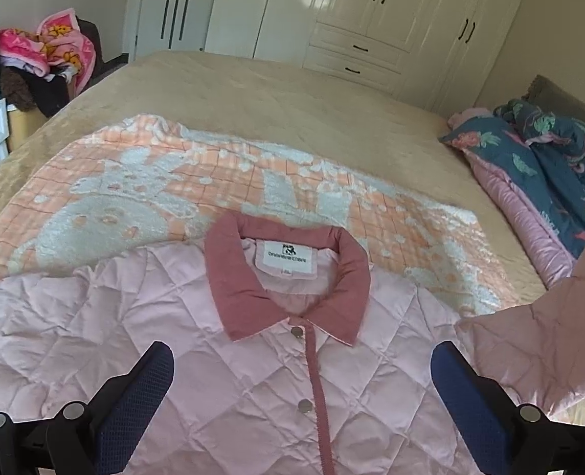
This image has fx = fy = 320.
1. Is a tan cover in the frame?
yes
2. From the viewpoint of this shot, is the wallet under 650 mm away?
wallet not visible
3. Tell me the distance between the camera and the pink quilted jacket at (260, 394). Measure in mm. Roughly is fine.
295 mm
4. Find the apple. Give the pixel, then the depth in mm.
no apple in view
